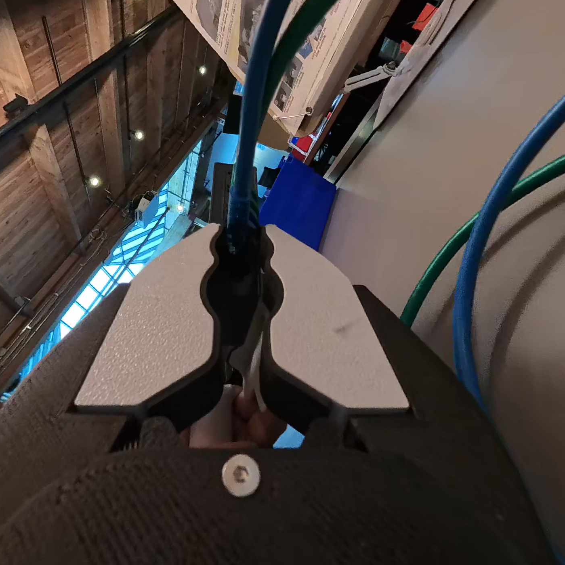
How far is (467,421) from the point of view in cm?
7.0

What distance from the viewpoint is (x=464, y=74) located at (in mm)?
286

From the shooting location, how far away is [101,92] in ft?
12.375

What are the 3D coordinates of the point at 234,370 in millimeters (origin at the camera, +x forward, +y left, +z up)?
(227, 37, -58)

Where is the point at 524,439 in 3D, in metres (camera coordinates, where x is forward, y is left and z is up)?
(0.114, -0.070, -0.046)

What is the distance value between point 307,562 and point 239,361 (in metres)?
0.169

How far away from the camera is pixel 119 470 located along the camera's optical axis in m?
0.051

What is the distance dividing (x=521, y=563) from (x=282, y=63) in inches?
4.32

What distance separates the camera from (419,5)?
4.646ft

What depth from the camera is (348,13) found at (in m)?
0.353

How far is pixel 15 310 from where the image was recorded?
14.688 feet

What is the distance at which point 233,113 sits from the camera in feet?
6.324

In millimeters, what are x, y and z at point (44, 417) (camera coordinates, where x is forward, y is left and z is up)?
(59, 46, -25)

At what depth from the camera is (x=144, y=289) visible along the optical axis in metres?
0.088
